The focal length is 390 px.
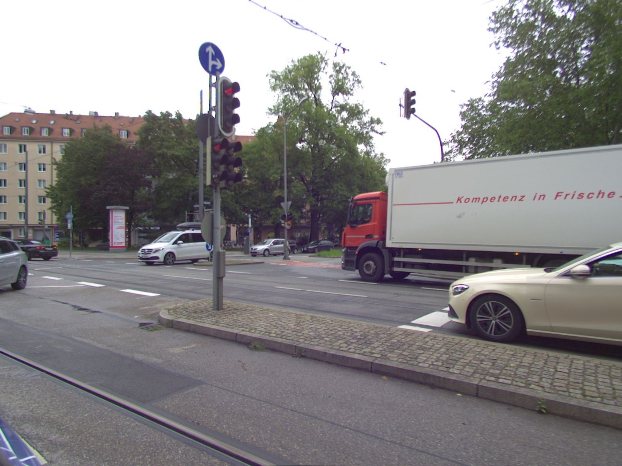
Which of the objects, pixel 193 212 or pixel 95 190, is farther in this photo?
pixel 193 212

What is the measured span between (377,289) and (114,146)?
3966 cm

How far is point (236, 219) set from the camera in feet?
147

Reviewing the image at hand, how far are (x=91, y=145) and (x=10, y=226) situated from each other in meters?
36.7

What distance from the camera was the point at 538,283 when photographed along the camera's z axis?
515 centimetres

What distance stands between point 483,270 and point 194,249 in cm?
1879

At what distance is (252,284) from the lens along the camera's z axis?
11.9 m

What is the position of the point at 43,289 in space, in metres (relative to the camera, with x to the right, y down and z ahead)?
(-7.68, 1.58, 11.00)

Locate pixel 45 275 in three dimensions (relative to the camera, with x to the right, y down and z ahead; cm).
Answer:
(-1031, 161, 1486)

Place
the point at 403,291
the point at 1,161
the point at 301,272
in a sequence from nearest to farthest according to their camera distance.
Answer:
the point at 403,291
the point at 301,272
the point at 1,161

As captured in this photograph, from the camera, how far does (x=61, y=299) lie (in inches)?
367

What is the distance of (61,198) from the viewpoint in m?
48.6

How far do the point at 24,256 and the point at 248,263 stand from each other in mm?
11913

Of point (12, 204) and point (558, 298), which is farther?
point (12, 204)

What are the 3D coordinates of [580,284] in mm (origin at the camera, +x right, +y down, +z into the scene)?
(3330, 617, 4866)

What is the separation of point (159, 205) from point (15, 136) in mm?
43886

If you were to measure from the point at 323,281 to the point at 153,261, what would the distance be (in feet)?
40.0

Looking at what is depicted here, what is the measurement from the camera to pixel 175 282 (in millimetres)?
12179

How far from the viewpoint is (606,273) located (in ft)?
15.7

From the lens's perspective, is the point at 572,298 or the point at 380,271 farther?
the point at 380,271

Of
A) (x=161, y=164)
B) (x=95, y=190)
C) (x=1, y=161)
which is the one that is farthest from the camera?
(x=1, y=161)

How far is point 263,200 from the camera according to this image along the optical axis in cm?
4840

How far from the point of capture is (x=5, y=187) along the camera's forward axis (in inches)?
2550
